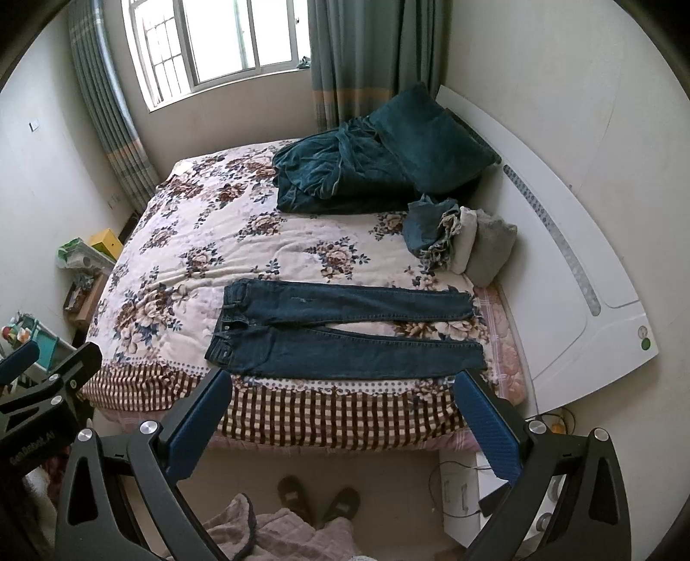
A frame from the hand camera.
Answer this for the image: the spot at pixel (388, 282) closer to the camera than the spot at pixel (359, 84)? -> yes
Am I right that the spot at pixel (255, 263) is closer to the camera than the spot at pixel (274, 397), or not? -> no
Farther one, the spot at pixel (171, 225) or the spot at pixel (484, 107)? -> the spot at pixel (171, 225)
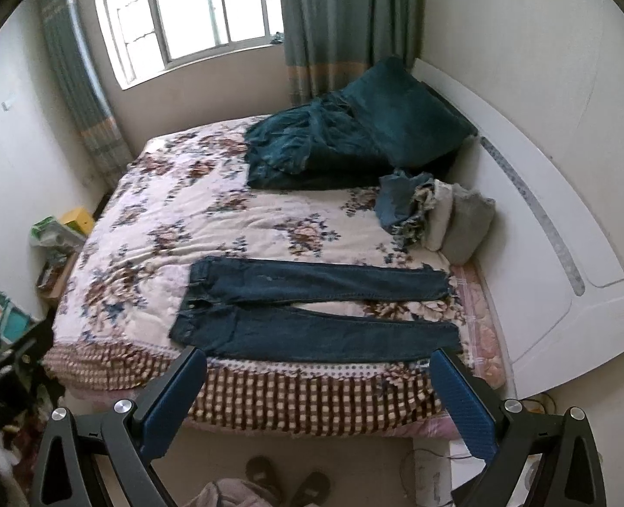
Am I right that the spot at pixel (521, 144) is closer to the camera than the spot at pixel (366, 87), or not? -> yes
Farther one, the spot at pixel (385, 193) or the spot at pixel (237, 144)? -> the spot at pixel (237, 144)
